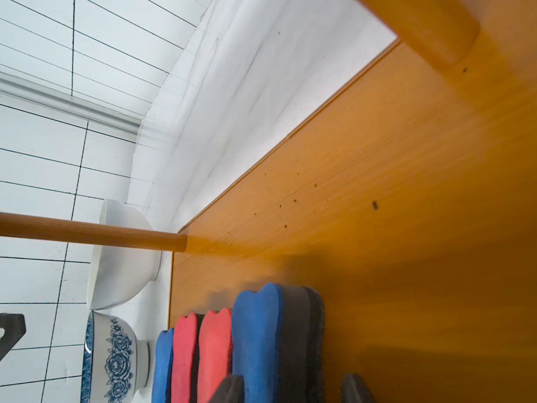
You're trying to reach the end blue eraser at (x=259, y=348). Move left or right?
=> Left
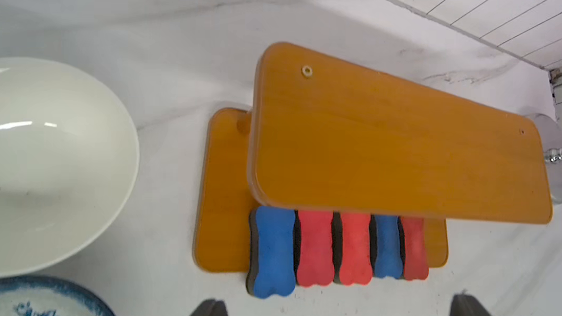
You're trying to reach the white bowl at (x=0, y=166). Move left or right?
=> Left
